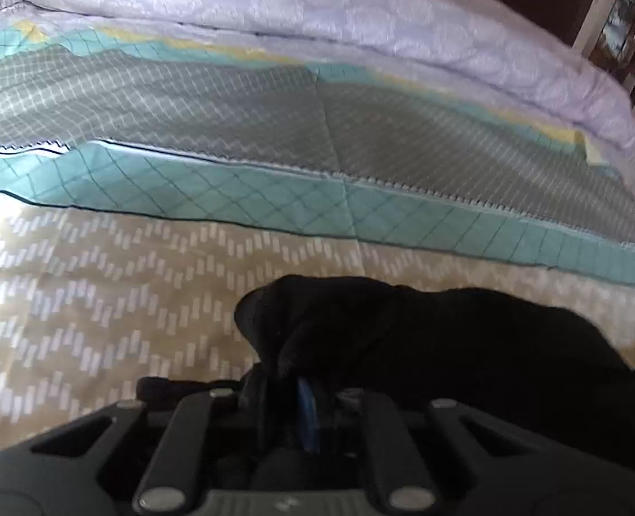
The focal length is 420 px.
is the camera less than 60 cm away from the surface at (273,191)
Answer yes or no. yes
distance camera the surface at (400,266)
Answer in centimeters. 31.7 cm from the camera.
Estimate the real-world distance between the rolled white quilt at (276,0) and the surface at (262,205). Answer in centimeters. Roughly 54.5 cm.
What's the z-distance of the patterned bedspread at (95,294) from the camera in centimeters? Roughly 22.3 cm from the viewpoint.
